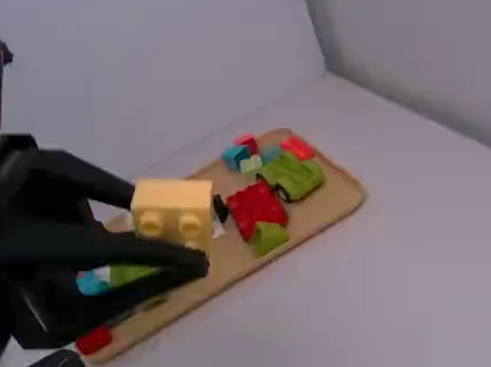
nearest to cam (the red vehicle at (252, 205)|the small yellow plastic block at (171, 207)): small yellow plastic block
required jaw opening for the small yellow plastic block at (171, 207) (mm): 32
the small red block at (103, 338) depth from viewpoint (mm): 490
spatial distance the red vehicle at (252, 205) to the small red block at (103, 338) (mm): 227
